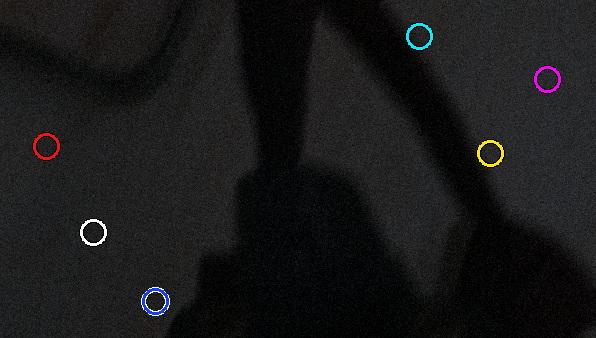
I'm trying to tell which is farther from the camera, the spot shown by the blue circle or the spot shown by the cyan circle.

spot shown by the cyan circle

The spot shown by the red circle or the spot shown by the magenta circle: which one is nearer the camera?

spot shown by the red circle

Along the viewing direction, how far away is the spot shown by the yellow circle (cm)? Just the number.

27.3

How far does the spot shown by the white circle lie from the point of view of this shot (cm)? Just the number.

23.8

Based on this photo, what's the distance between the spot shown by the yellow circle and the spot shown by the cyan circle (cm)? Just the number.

5.7

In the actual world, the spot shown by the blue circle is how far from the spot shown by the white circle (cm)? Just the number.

3.5

